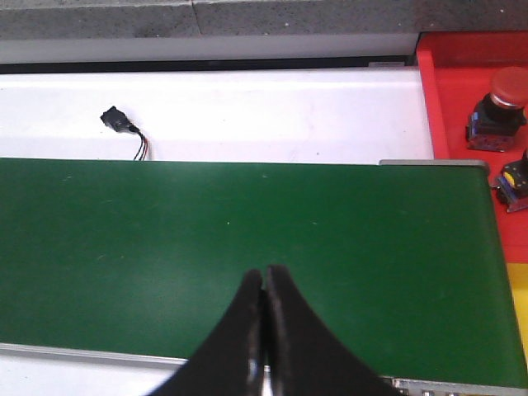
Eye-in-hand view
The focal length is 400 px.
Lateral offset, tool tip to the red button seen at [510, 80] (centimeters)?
19.2 cm to the right.
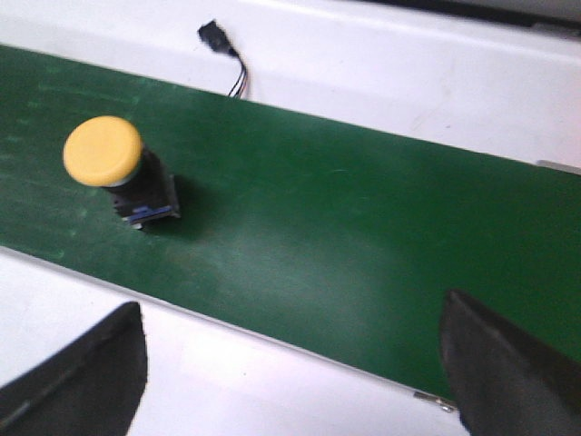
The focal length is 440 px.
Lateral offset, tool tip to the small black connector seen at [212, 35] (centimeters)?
6.7 cm to the left.
